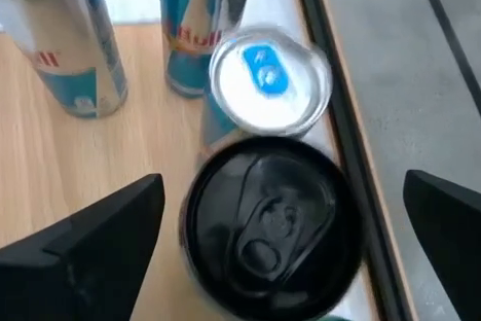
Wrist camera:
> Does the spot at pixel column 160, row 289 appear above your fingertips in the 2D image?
No.
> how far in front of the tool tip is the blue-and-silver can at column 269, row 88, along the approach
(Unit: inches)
Around 1.6 in to go.
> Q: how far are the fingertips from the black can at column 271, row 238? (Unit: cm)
1.7 cm in a straight line.
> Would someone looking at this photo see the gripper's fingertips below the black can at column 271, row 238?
No.
